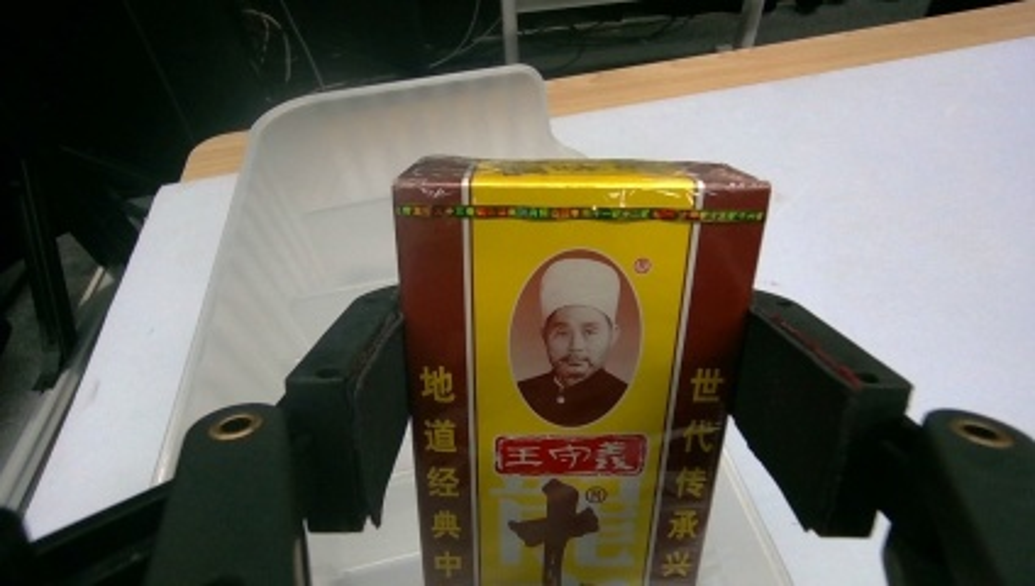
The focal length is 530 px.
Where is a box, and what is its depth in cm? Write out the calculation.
Pixel: (577, 260)
Opposite edges: (408, 369), (733, 369)
Span in the image = 733 - 408 = 325 px
Actual span ~ 5.2 cm
Depth = focal length * actual span / span in the image = 530 * 5.2 / 325 = 8.5 cm
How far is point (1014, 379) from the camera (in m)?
0.22
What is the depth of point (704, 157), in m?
0.33
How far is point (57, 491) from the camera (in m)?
0.21
